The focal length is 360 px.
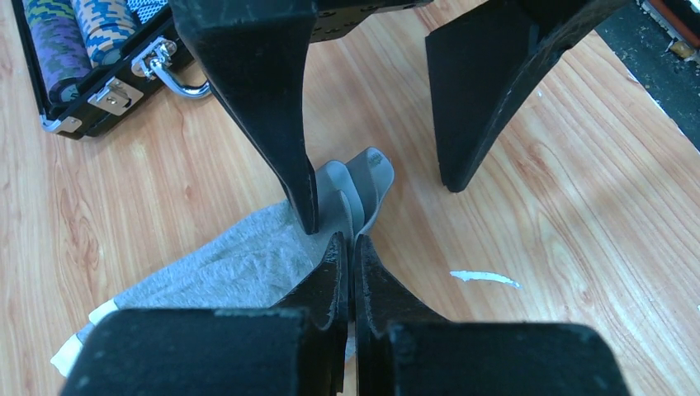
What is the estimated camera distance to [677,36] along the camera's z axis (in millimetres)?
187

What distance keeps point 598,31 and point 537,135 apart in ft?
0.262

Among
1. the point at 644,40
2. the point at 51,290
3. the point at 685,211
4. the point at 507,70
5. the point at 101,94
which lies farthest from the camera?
the point at 51,290

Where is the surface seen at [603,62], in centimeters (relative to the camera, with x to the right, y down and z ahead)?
(12.5, -7.1, 17.9)

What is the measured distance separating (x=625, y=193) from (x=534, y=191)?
0.128ft

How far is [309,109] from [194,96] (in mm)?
89

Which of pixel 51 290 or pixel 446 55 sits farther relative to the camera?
pixel 51 290

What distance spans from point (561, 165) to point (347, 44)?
5.79 inches

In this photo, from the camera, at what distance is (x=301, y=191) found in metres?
0.131

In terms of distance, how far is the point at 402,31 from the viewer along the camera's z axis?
0.220 metres

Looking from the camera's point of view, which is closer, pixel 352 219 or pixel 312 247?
pixel 352 219

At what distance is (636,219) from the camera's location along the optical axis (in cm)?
16.3

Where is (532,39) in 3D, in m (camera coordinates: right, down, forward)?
(0.056, -0.052, 0.113)

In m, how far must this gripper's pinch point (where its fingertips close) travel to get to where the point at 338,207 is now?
0.025

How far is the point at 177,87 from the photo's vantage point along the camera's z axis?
248 mm

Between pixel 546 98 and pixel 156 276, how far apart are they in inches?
9.75

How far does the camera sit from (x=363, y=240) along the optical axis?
0.134m

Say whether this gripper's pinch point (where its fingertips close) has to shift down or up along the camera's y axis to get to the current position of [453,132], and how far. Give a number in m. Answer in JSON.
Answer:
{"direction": "up", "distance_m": 0.050}

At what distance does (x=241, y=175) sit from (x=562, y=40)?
0.635 feet

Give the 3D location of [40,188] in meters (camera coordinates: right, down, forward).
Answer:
(-0.273, -0.011, 0.305)

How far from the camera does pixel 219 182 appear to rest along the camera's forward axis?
24.4 cm

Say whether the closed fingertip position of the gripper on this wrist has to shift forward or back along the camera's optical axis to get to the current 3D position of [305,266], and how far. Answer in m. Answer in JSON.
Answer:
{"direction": "forward", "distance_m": 0.044}

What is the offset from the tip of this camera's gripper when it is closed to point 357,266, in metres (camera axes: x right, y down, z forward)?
(0.002, 0.002, -0.041)

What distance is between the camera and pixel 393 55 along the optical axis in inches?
8.62

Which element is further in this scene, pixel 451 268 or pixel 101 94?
pixel 101 94

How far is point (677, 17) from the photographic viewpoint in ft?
0.599

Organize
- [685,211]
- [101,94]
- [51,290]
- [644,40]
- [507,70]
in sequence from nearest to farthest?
[507,70], [685,211], [644,40], [101,94], [51,290]
